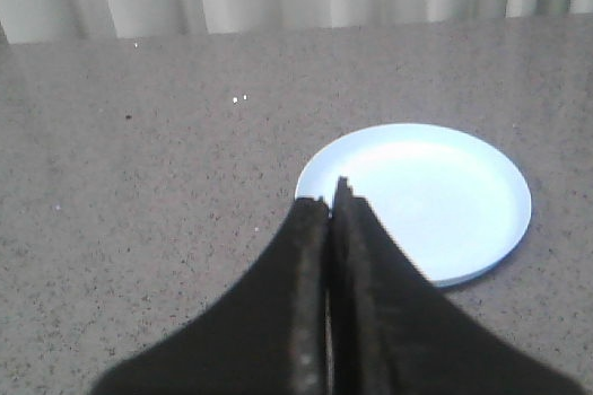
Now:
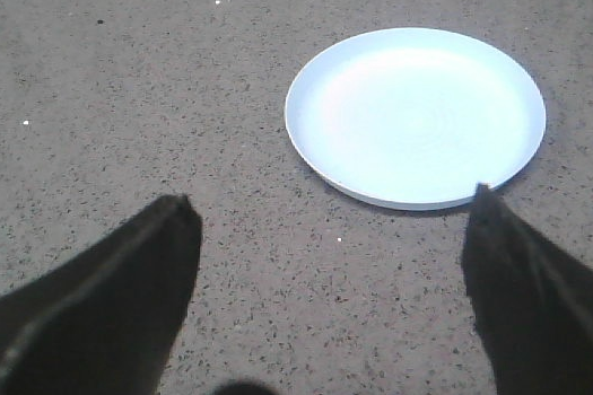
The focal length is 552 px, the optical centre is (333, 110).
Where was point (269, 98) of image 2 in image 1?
[280, 186]
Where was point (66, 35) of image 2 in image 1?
[97, 129]
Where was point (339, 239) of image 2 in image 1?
hidden
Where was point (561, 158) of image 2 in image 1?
[548, 242]
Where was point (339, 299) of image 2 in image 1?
hidden
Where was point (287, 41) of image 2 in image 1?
[297, 134]
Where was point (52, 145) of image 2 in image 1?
[81, 227]
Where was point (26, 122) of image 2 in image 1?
[58, 207]
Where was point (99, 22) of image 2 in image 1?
[127, 117]
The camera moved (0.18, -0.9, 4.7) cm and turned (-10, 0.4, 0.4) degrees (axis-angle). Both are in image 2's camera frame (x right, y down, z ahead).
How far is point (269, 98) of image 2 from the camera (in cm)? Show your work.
Match in image 1: (280, 186)
Lens distortion: small
Without the rotation = (280, 186) rotated by (10, -0.4, -0.4) degrees = (277, 90)
Disparity in x = 277 − 269 = 8 px, too small to triangulate
Depth by eye ≈ 44.5 cm
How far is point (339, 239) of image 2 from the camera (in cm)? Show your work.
Match in image 1: hidden, so can't triangulate
Depth by eye ≈ 34.2 cm
